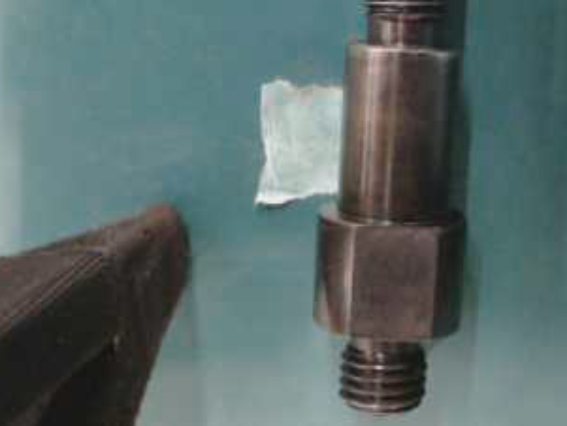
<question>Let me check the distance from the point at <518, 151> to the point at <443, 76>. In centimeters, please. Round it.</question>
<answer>2 cm.</answer>
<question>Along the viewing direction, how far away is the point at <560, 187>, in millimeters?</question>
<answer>170 mm.</answer>
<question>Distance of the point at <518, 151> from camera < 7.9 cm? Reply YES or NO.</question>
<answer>NO.</answer>
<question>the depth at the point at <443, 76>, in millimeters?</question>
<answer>158 mm.</answer>
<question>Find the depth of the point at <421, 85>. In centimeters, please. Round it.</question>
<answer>16 cm.</answer>
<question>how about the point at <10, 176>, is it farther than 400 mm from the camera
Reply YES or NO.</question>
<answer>NO.</answer>
